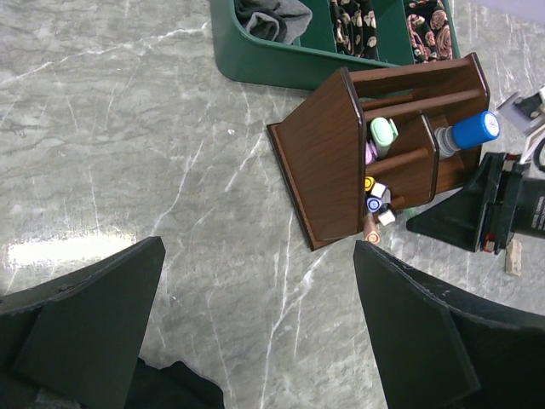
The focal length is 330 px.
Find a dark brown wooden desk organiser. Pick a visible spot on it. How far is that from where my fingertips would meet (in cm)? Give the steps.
Where the fingertips would meet: at (258, 246), depth ≈ 14.9 cm
Dark brown wooden desk organiser: at (318, 142), depth ≈ 30.5 cm
Ahead = object depth - fingertip depth = 30.5 - 14.9 = 15.6 cm
Right of the fingertips ≈ 4.9 cm
Down from the fingertips ≈ -7.6 cm
Total distance = √(ahead² + right² + down²) = √(15.6² + 4.9² + (-7.6)²) = 18.0 cm
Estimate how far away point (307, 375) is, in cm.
34.5
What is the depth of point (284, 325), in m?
0.34
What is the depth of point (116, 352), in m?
0.10
